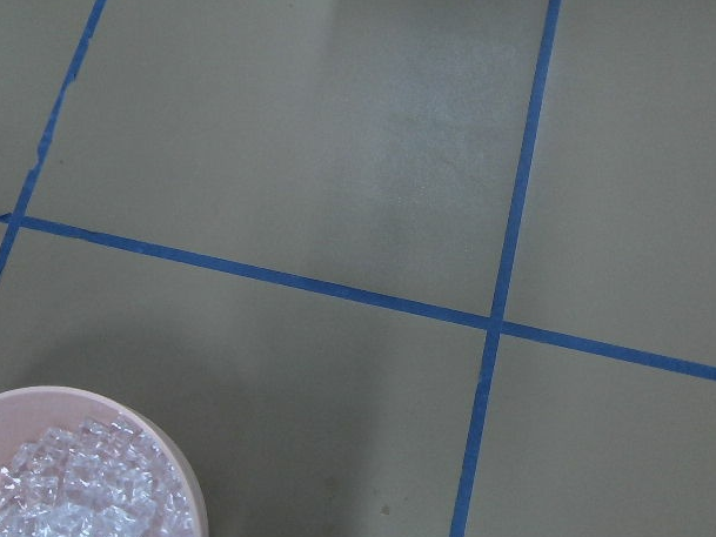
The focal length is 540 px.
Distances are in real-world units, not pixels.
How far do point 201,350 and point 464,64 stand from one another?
32.6 cm

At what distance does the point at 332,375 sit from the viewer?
415 mm

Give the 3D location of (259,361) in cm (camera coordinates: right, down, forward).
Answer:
(-7.6, 7.2, 42.0)

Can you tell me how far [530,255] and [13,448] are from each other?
0.404m

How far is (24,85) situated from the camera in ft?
1.580

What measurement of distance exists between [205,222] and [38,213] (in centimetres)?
14.3

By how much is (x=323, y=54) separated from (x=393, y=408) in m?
0.307

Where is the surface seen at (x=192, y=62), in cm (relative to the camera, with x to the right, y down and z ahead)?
(-14.7, -18.2, 48.1)

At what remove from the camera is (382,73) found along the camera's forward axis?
472mm

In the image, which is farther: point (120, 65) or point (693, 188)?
point (120, 65)

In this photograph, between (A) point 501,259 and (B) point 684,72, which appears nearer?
(A) point 501,259

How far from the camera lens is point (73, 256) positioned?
17.47 inches

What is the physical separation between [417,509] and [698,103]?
400mm

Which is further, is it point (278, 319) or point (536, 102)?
point (536, 102)

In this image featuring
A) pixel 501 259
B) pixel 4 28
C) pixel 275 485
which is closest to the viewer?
pixel 275 485

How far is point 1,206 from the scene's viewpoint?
17.96 inches

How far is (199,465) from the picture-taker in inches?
15.87

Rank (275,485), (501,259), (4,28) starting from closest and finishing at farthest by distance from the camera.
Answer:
(275,485), (501,259), (4,28)

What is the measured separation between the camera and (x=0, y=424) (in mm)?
352

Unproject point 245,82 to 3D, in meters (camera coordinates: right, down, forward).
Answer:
(-0.099, -0.162, 0.474)

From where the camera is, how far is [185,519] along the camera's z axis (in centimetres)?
35.7

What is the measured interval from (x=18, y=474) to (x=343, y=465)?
0.745ft

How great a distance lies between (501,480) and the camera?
395mm
